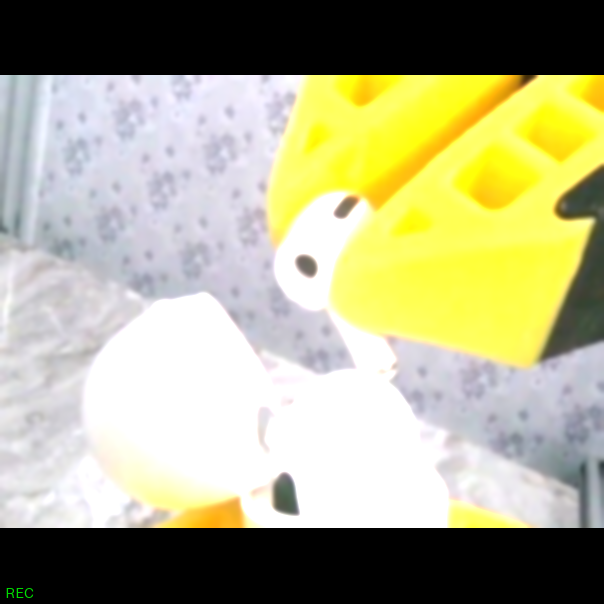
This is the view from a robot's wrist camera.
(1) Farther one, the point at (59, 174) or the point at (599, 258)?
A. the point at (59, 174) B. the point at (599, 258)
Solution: A. the point at (59, 174)
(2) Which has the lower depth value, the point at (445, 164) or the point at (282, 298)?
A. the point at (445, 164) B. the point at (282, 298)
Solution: A. the point at (445, 164)
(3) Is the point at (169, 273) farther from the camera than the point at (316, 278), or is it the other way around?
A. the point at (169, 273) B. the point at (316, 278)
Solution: A. the point at (169, 273)
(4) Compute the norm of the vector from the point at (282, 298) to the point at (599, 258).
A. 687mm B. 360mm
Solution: A. 687mm
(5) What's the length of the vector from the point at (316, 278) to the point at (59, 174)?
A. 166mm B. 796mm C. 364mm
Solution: B. 796mm
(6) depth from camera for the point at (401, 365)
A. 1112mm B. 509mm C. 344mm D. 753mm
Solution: D. 753mm
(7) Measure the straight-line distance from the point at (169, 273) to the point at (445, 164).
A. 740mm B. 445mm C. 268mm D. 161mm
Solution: A. 740mm
